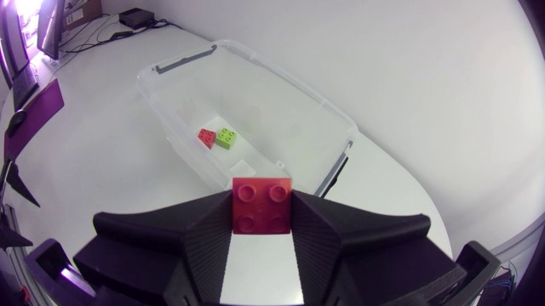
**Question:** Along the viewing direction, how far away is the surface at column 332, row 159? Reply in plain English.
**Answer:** 232 mm or so.

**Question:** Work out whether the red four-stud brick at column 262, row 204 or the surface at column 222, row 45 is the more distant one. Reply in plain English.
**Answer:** The surface at column 222, row 45, it's more distant.

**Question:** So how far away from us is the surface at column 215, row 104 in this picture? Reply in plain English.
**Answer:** Roughly 405 mm from the viewpoint.

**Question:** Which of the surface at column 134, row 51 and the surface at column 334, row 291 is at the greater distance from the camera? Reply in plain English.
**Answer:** The surface at column 134, row 51 lies farther out.

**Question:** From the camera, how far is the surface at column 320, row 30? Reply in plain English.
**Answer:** Roughly 427 mm from the viewpoint.

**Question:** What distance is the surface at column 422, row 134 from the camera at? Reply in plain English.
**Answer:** Maybe 415 mm.

